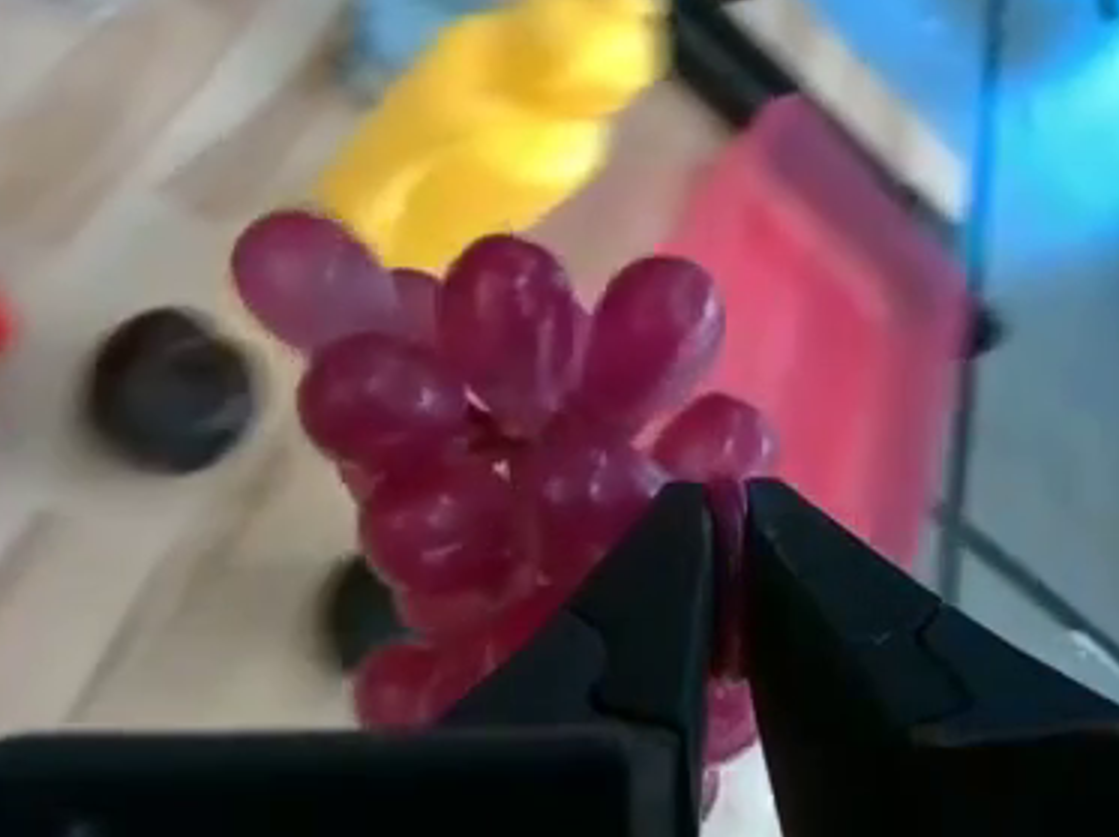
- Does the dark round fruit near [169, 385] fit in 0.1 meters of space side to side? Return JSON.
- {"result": true}
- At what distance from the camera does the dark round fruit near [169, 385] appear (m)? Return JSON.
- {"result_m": 0.317}
